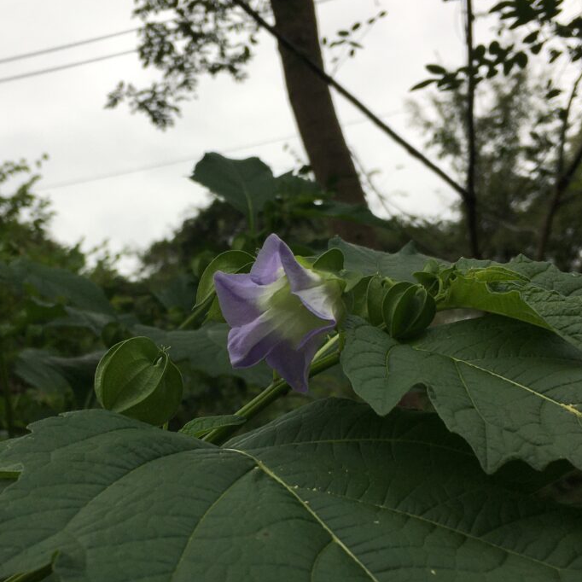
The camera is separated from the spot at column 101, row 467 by 24.7 centimeters.
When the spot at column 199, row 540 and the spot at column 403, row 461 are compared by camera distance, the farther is the spot at column 403, row 461.
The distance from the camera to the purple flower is 28.9 centimeters.
